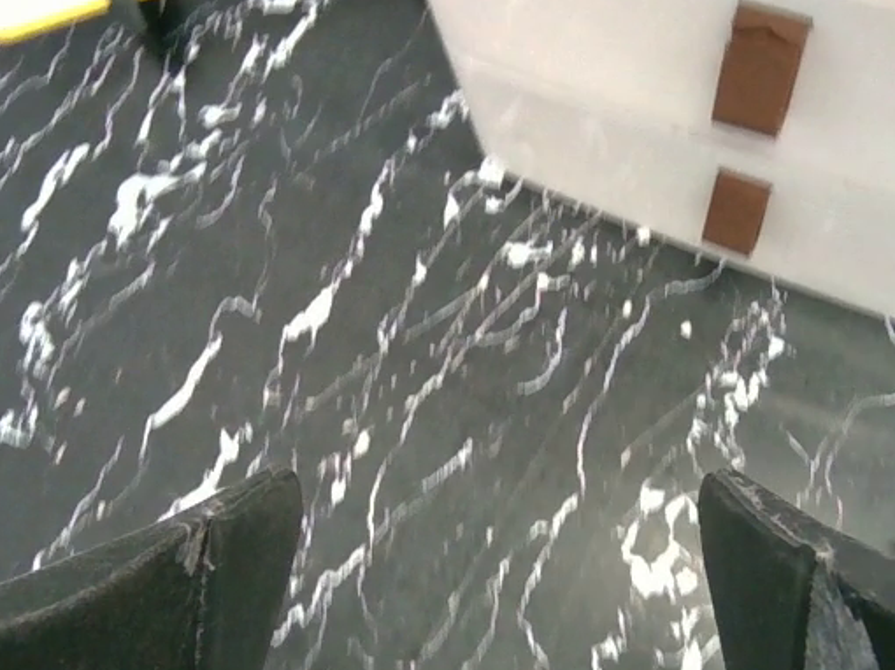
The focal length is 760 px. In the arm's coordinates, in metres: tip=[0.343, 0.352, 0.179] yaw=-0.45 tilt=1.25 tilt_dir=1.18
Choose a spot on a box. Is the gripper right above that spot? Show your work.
Box: pixel (878, 160)
Going straight down, the gripper lands at: (584, 585)
Gap right in the image: about 0.105 m
Gap up in the image: about 0.112 m
Image right, in the arm's axes = (cos(yaw), sin(yaw)) = (cos(-0.45), sin(-0.45)) = (0.900, -0.435)
Image up, in the arm's axes = (-sin(yaw), cos(yaw)) = (0.435, 0.900)
Move = gap right * image right + gap up * image up = 0.105 * (0.900, -0.435) + 0.112 * (0.435, 0.900) = (0.143, 0.055) m
Goal = tip + move = (0.343, 0.352) + (0.143, 0.055) = (0.486, 0.407) m
Distance to move = sqrt(0.143^2 + 0.055^2) = 0.153 m
Lined up (within 0.02 m)? 0.153 >= 0.02, so no
